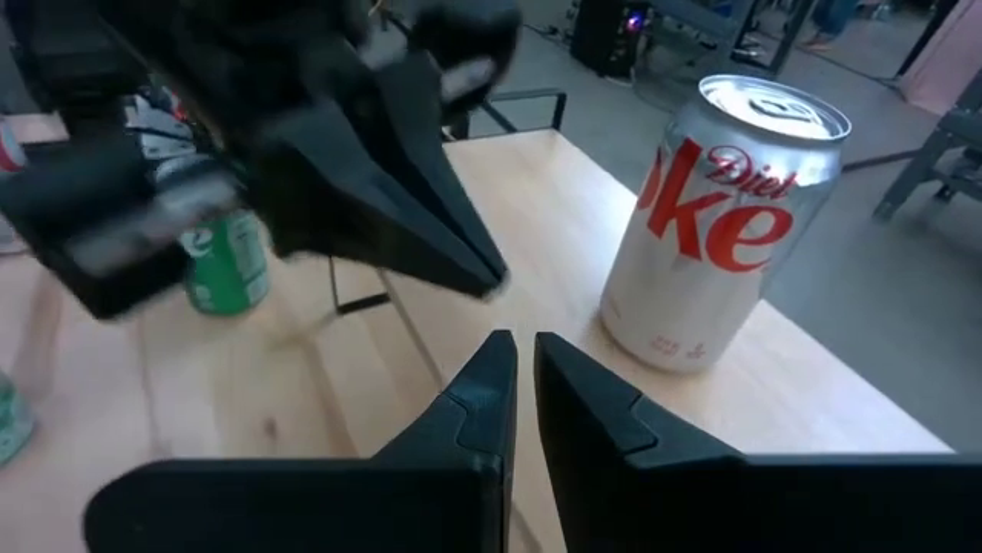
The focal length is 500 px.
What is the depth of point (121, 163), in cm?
12.6
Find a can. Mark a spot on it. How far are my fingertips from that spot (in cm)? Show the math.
Where the fingertips would meet: at (539, 360), depth ≈ 10.9 cm
Can: at (748, 166), depth ≈ 17.4 cm
Forward = object depth - fingertip depth = 17.4 - 10.9 = 6.5 cm
Right of the fingertips ≈ 8.0 cm
Down from the fingertips ≈ -5.6 cm
Straight-line distance = sqrt(forward^2 + right^2 + down^2) = sqrt(6.5^2 + 8.0^2 + (-5.6)^2) = 11.7 cm
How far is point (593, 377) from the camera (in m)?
0.082
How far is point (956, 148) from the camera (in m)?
2.361
